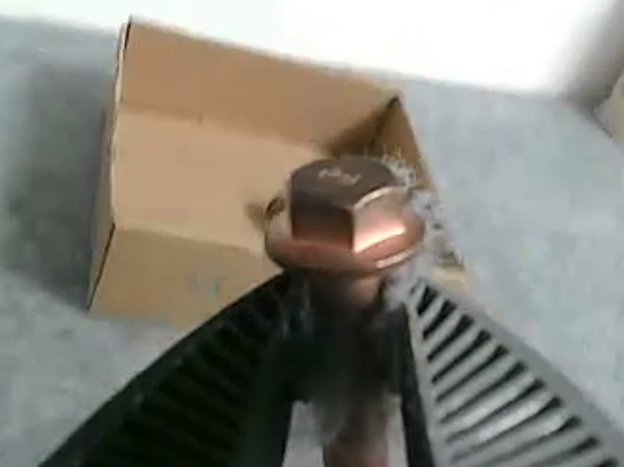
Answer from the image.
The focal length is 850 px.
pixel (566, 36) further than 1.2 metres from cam nope
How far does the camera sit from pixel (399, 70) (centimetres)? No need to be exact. 62 centimetres
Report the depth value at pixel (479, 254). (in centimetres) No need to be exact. 48 centimetres
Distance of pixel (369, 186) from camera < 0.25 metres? yep
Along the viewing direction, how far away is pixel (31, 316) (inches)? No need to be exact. 13 inches
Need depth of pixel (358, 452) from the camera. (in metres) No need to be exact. 0.12 metres
